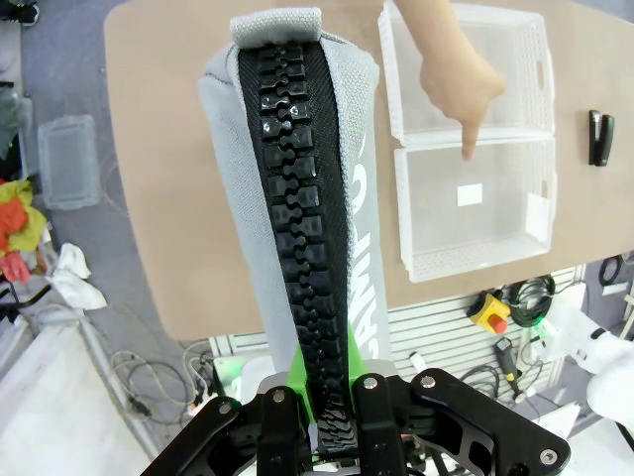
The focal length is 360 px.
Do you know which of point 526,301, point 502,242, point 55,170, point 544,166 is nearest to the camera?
point 544,166

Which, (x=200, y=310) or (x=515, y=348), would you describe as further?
(x=515, y=348)

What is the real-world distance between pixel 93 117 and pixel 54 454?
4.628ft

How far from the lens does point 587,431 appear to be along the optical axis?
6.986 ft

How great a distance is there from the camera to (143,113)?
486 mm

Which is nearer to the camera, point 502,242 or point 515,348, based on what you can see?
point 502,242

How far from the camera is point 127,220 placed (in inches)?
55.16

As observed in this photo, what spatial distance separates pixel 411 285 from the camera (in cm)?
64.3

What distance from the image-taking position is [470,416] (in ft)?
0.283

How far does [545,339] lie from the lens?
0.832 metres

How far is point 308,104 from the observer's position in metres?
0.090

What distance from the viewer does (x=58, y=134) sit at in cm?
121.6

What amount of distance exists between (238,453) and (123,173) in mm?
532

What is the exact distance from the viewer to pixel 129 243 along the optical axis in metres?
1.441

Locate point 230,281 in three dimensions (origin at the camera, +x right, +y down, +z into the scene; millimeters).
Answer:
(-149, 64, 599)

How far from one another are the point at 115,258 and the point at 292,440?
164.9cm

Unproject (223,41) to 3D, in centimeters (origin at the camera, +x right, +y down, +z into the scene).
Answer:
(-14.1, -30.1, 46.6)

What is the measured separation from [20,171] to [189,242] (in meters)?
1.234

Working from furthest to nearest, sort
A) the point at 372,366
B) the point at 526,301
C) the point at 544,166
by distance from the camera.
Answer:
the point at 526,301 → the point at 544,166 → the point at 372,366

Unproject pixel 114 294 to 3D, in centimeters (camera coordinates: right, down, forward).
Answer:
(-96.9, 24.1, 151.6)

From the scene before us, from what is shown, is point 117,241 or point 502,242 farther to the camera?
point 117,241

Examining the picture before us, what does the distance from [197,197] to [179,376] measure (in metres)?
1.488

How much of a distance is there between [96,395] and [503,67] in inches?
81.73
